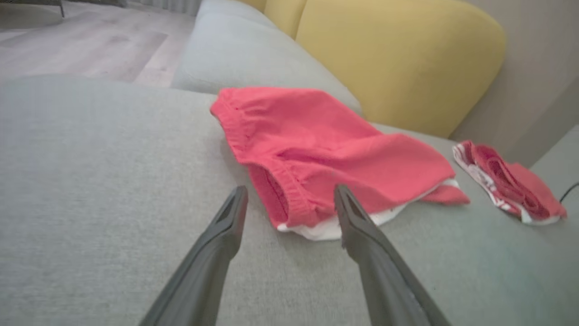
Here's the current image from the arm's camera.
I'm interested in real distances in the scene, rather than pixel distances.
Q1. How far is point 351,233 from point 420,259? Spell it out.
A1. Eighteen centimetres

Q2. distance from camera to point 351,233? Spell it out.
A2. Eight centimetres

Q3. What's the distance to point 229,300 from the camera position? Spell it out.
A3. Fifteen centimetres

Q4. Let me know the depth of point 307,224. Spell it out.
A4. Seventeen centimetres

